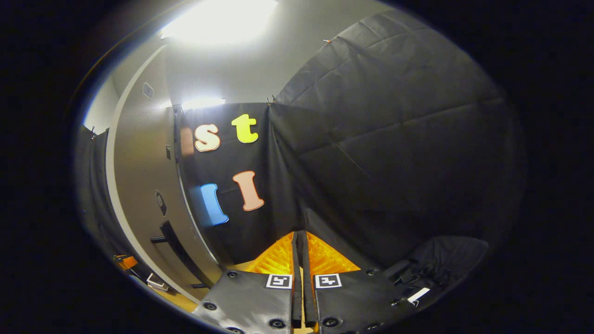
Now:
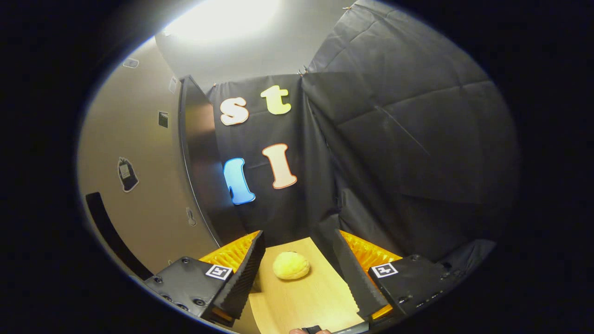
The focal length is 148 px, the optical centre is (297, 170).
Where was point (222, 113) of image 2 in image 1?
[196, 139]
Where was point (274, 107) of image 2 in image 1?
[243, 136]
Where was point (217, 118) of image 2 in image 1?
[191, 144]
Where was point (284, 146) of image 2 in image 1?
[252, 173]
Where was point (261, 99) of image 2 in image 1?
[232, 128]
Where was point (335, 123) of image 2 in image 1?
[297, 154]
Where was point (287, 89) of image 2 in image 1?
[255, 119]
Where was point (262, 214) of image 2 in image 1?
[236, 233]
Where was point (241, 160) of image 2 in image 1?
[214, 186]
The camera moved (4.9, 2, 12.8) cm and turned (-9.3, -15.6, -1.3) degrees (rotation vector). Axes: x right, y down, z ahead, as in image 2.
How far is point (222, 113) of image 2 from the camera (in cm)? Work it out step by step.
Match in image 1: (196, 139)
Lens distortion: too large to triangulate
Depth ≈ 83.3 cm
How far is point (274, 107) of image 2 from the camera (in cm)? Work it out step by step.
Match in image 1: (243, 136)
Lens distortion: too large to triangulate
Depth ≈ 99.7 cm
